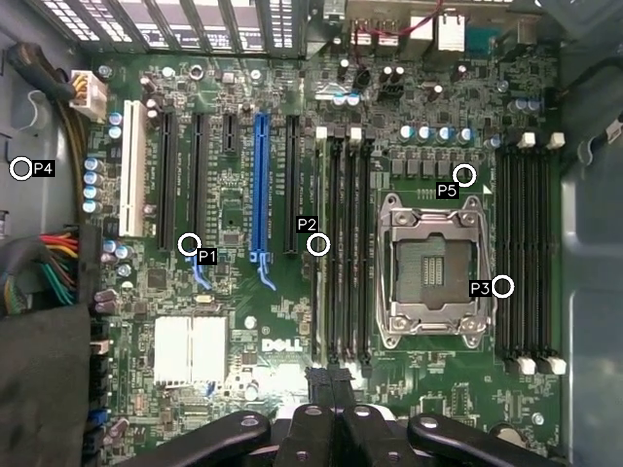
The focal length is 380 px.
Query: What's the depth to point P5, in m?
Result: 0.263
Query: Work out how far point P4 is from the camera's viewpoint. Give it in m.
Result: 0.206
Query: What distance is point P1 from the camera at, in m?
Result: 0.249
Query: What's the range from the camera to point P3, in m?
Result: 0.260
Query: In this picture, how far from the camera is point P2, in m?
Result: 0.257
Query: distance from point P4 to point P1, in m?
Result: 0.099
